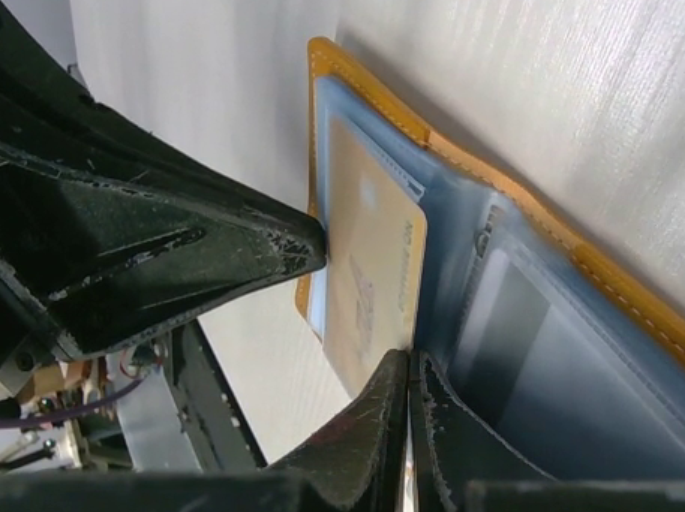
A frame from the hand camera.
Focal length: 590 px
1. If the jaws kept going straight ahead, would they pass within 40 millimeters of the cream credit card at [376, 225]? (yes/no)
Yes
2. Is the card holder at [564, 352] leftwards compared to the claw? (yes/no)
No
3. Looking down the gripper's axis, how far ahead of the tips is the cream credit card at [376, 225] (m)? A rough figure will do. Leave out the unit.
0.02
